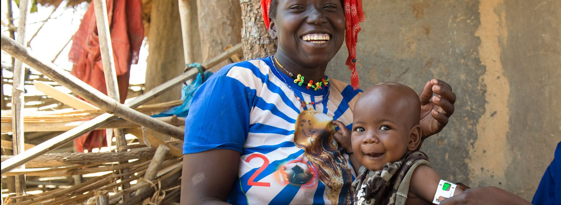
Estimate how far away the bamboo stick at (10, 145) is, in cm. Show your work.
Edges: (0, 141), (34, 146)
Real size ≈ 23.0 cm
Size in pixels = sqrt((34 - 0)^2 + (146 - 141)^2) = 34 px
Focal length ≈ 450 px
Depth = focal length * real size / size in pixels = 450 * 23.0 / 34 = 304.4 cm
